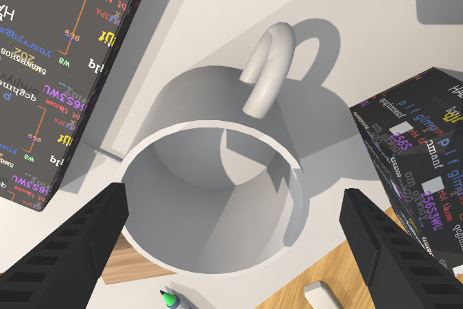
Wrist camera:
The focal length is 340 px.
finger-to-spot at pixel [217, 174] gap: 88 millimetres.
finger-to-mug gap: 88 millimetres.
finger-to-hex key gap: 119 millimetres.
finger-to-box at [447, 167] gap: 101 millimetres.
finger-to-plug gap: 190 millimetres.
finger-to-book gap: 126 millimetres.
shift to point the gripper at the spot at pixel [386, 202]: Right: 108 millimetres / down: 62 millimetres.
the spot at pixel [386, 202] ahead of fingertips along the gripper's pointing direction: 88 millimetres.
